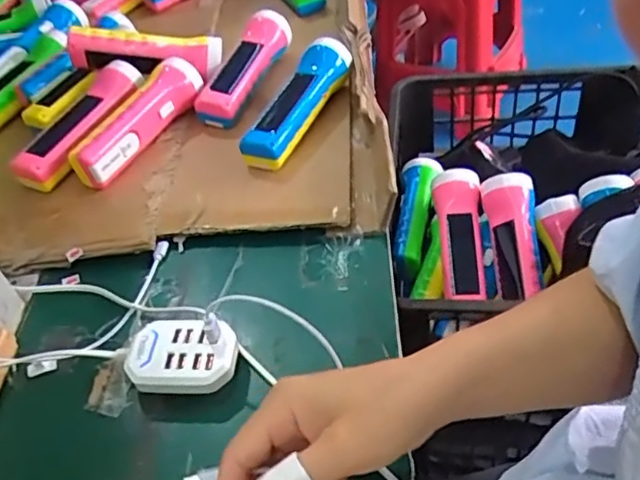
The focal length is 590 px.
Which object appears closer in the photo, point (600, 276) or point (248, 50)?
point (600, 276)

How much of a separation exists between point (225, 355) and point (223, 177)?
0.24 meters

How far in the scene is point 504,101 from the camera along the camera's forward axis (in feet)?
2.65

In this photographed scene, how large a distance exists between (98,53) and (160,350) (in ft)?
1.25

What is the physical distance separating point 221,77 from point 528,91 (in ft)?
1.37

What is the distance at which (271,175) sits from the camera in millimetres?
549

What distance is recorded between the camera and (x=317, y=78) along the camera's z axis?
0.59 metres

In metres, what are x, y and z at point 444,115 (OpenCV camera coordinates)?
(0.179, -0.180, 0.855)

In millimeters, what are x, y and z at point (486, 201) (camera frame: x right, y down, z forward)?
(175, -41, 626)

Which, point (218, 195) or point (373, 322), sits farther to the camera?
point (218, 195)

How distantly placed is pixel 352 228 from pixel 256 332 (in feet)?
0.39

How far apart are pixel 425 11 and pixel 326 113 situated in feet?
4.44

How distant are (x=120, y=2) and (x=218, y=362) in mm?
641

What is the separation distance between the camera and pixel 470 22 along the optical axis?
153.0 centimetres

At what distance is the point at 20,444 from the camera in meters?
0.40

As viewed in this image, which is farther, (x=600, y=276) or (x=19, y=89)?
(x=19, y=89)

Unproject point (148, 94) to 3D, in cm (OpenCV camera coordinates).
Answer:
(-17.0, -14.4, 58.9)

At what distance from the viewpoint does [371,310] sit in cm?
45.3

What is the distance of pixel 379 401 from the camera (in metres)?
0.30

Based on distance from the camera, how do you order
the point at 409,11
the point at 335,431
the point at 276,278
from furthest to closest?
the point at 409,11 > the point at 276,278 > the point at 335,431

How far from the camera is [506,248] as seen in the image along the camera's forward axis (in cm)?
61.1

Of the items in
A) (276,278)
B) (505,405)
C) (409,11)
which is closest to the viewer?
(505,405)

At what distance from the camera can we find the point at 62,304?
482 millimetres
